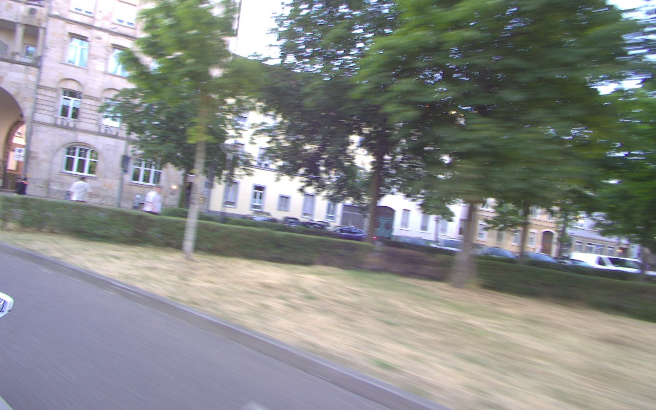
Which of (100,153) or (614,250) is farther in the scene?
(614,250)

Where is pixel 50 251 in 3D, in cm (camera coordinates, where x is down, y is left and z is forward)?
(68, 527, 638)

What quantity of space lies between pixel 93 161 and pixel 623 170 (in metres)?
34.3

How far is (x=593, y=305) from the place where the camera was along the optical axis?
7999 millimetres

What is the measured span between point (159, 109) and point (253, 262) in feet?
32.1

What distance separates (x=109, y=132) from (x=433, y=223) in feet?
105

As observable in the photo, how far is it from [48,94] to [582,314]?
114 feet

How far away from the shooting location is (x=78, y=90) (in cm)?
2683

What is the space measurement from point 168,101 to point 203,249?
11.1 ft

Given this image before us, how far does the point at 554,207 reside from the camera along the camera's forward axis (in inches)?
284

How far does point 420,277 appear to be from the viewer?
29.9ft

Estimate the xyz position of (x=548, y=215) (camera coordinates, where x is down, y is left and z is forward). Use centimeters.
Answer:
(3, -882, 1354)

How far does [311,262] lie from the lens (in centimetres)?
886

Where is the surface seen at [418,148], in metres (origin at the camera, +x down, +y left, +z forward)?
(-1.51, -2.10, 7.98)

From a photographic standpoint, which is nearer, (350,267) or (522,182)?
(522,182)

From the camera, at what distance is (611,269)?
69.6 ft

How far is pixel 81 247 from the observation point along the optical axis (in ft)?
22.8

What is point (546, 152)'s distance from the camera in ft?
23.4

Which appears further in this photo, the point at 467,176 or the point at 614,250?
the point at 614,250

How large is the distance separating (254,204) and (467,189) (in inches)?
1065

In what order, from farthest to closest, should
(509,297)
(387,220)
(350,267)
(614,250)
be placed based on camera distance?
(614,250) > (387,220) > (350,267) > (509,297)

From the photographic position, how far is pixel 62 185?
26213mm

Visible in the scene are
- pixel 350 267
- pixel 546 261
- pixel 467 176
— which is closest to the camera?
pixel 467 176
